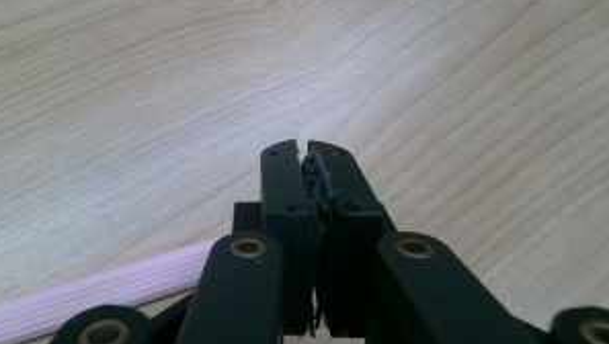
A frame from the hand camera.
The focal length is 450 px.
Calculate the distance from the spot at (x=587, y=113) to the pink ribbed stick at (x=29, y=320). approx. 0.214 m
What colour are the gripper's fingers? The gripper's fingers are black.
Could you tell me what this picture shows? A black two-fingered gripper is held over a light wood-grain surface, with a pale pink ribbed strip lying at the lower left.
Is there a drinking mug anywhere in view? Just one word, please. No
